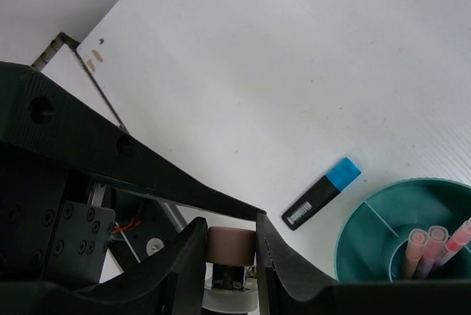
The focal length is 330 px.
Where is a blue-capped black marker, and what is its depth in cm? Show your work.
Position in the image: (343, 174)
Edges: (287, 223), (354, 164)
Span in the image = √((354 − 287)² + (223 − 164)²) = 89 px
Real span ≈ 10.3 cm
Depth = focal length × real span ÷ span in the image = 330 × 10.3 ÷ 89 = 38.2 cm
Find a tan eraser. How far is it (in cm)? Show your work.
Position in the image: (231, 246)
Edges: (229, 265), (233, 228)
Span in the image = √((233 − 229)² + (265 − 228)²) = 37 px
Real span ≈ 1.5 cm
Depth = focal length × real span ÷ span in the image = 330 × 1.5 ÷ 37 = 13.4 cm
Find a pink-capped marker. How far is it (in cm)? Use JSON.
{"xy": [438, 234], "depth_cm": 23.4}
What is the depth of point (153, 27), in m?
0.492
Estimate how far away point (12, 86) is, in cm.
8.6
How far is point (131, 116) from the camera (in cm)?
49.5
